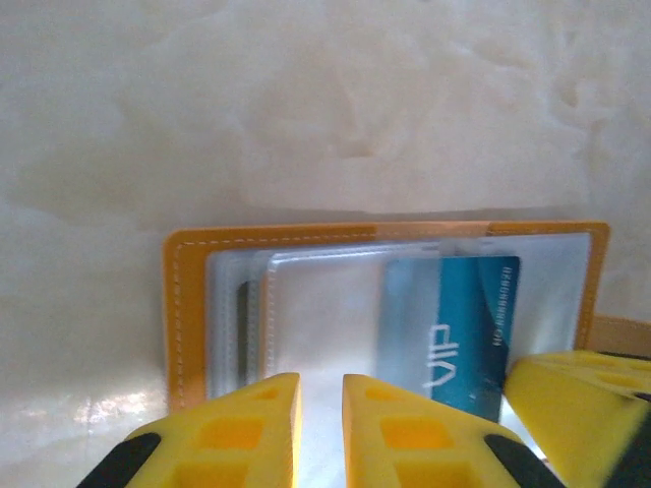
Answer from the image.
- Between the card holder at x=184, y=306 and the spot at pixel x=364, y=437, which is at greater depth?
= card holder at x=184, y=306
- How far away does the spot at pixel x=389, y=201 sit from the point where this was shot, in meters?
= 0.121
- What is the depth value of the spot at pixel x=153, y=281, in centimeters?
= 9.9
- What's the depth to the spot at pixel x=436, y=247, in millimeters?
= 120
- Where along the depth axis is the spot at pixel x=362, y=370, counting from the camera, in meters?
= 0.116
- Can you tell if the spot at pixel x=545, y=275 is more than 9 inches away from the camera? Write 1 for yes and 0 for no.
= 0
